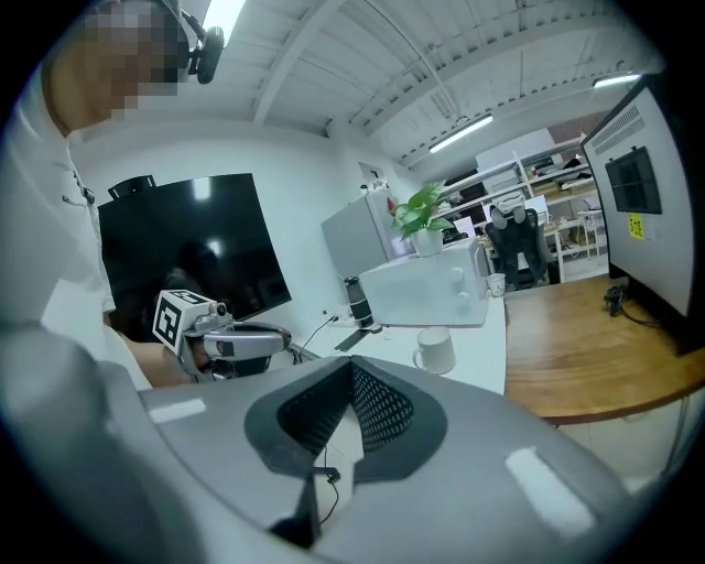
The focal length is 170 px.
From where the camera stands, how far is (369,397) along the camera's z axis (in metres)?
0.085

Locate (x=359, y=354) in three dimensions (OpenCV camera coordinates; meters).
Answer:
(0.024, 0.277, 0.576)

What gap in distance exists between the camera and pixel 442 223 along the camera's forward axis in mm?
428

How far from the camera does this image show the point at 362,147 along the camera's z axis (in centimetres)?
186.7

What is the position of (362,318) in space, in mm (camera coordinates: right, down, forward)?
(47, 196, 791)

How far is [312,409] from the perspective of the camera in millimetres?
71

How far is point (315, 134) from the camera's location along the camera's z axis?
1.580 m

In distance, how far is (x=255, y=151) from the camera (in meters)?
1.091

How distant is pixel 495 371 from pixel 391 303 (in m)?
0.432

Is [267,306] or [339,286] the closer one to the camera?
[267,306]

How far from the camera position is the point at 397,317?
0.660 meters

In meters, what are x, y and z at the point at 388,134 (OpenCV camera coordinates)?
(0.582, -2.385, 2.226)

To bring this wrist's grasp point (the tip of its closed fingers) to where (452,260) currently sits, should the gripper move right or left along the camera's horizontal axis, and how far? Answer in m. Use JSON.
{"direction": "right", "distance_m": 0.297}

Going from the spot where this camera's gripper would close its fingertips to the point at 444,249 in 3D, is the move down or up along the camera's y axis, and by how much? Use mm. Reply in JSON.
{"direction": "up", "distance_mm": 145}

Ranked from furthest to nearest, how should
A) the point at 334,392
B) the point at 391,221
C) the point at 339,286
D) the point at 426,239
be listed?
1. the point at 339,286
2. the point at 391,221
3. the point at 426,239
4. the point at 334,392

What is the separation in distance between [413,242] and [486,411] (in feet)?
1.718

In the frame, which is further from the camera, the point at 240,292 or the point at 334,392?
the point at 240,292

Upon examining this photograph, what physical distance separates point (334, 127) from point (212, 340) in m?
2.533

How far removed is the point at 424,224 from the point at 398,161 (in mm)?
3584

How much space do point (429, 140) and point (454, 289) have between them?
3692 mm

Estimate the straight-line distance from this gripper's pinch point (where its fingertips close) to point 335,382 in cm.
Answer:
1.9

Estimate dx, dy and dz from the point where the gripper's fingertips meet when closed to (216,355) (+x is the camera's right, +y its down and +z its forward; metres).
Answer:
(-0.163, 0.042, 0.055)

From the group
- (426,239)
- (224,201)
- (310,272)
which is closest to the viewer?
(426,239)

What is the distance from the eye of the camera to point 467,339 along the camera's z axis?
41.4 cm

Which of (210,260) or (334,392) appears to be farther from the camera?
(210,260)

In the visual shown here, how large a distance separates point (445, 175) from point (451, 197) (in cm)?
66.4

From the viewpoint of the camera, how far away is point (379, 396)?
78mm
